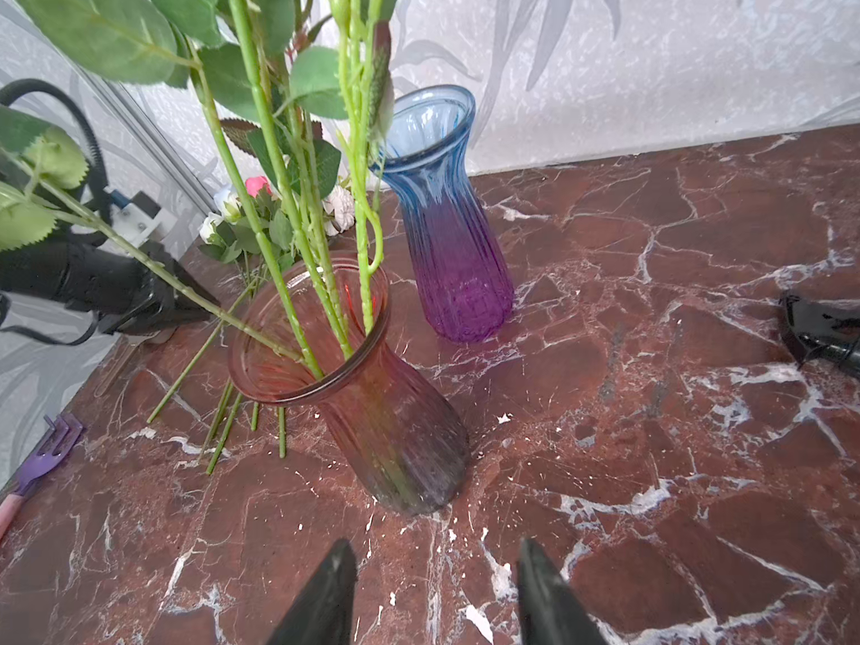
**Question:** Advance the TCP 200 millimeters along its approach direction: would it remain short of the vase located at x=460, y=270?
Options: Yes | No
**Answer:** Yes

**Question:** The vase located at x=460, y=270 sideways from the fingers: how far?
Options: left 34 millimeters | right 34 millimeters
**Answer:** right 34 millimeters

